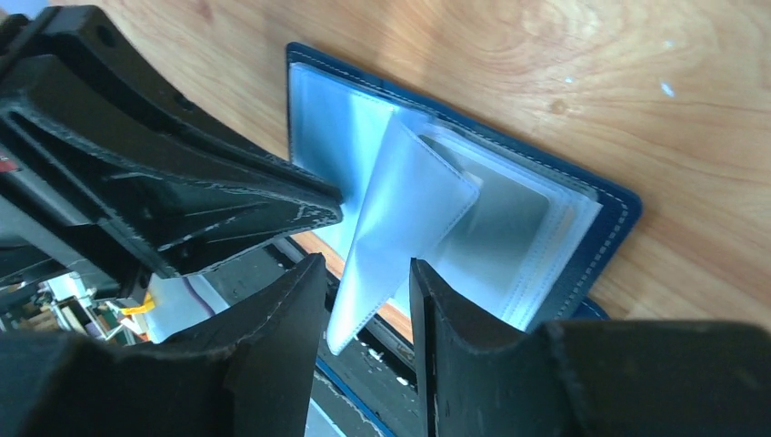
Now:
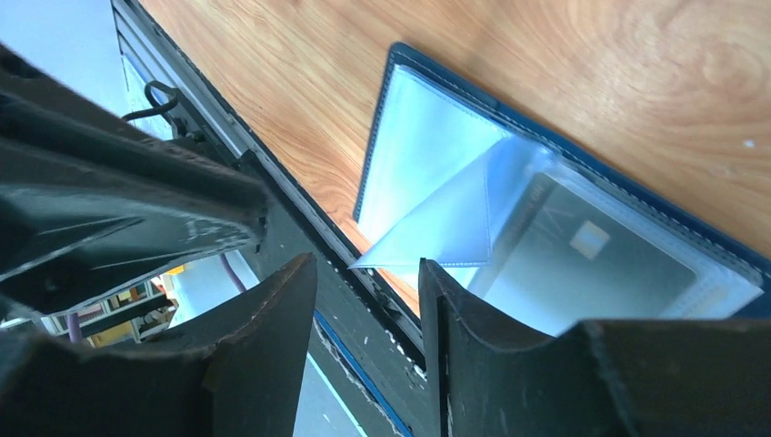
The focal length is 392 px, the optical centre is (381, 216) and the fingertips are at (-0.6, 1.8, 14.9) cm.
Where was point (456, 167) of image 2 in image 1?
[373, 148]
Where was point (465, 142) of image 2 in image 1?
[368, 123]
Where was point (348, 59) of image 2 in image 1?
[261, 66]
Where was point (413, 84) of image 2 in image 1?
[309, 78]
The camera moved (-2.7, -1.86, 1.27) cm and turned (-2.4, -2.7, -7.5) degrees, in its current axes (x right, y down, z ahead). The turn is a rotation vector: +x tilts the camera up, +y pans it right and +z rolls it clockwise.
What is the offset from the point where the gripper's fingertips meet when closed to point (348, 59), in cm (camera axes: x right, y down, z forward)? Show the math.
Match in image 1: (261, 66)
Lens distortion: small
Without the rotation = (261, 66) rotated by (2.4, 2.7, 7.5) degrees = (301, 35)
Shift in x = 301 - 348 = -47 px
Pixels from centre = 301 - 381 = -80 px
Depth = (focal length · move right - pixels from centre · move ahead) / shift = (392 · (-2.7) - (-80) · 1.27) / (-47) = (-1058.4 - (-101.6)) / (-47) = -956.8 / (-47) = 20.4 cm
Right of the camera = (x - centre x) · depth / focal length = (348 - 381) · 20.4 / 392 = -1.7 cm
Down from the camera = (y - centre y) · depth / focal length = (59 - 216) · 20.4 / 392 = -8.2 cm
From the fingertips = (right, down, depth) - fingertips = (-1.7, -8.2, 20.4) - (-0.6, 1.8, 14.9) = (-1.1, -10.0, 5.5) cm
Between the fingers? no
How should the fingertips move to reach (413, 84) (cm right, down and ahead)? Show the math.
Match in image 1: (309, 78)
Lens distortion: small
Without the rotation = (309, 78) rotated by (2.4, 2.7, 7.5) degrees = (347, 53)
Shift in x = 347 - 413 = -66 px
Pixels from centre = 347 - 381 = -34 px
Depth = (focal length · move right - pixels from centre · move ahead) / shift = (392 · (-2.7) - (-34) · 1.27) / (-66) = (-1058.4 - (-43.18)) / (-66) = -1015.22 / (-66) = 15.4 cm
Right of the camera = (x - centre x) · depth / focal length = (413 - 381) · 15.4 / 392 = 1.3 cm
Down from the camera = (y - centre y) · depth / focal length = (84 - 216) · 15.4 / 392 = -5.2 cm
From the fingertips = (right, down, depth) - fingertips = (1.3, -5.2, 15.4) - (-0.6, 1.8, 14.9) = (1.9, -7.0, 0.5) cm
Between the fingers? no
